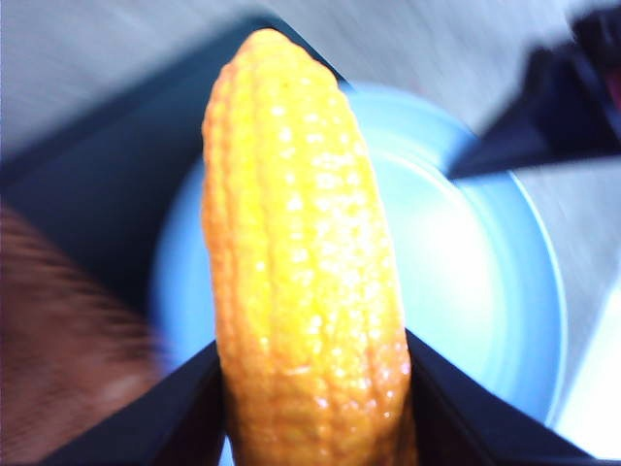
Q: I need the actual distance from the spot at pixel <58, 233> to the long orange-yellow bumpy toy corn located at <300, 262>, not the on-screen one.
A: About 0.245 meters, straight-line.
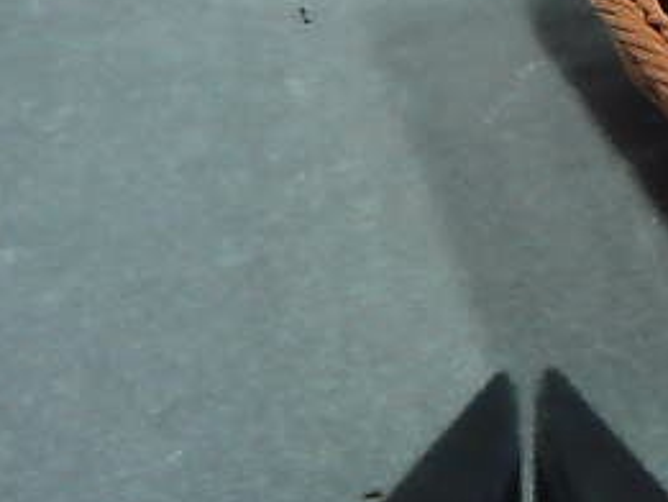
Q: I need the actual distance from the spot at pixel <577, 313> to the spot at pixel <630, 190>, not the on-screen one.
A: About 0.057 meters, straight-line.
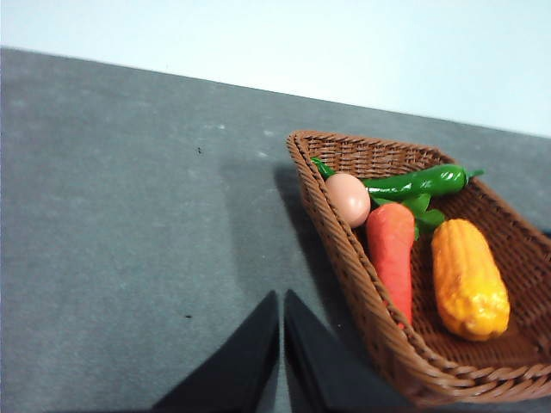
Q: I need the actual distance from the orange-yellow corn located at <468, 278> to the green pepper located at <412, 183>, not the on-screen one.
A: About 0.156 meters, straight-line.
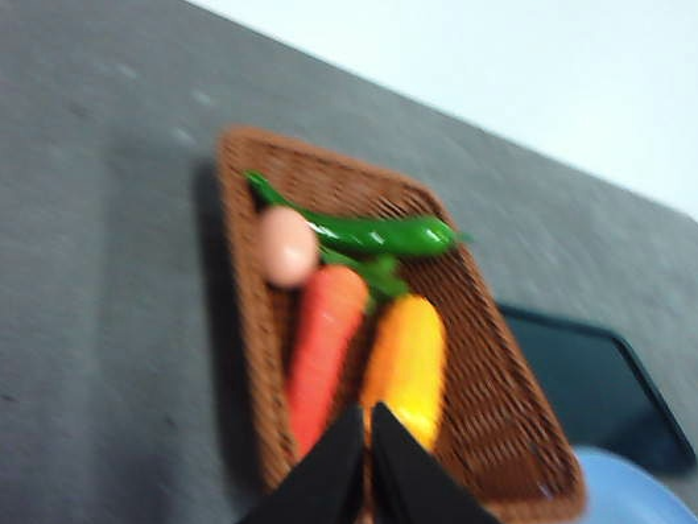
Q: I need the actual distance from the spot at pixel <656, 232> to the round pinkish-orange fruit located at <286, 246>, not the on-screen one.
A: About 0.786 meters, straight-line.
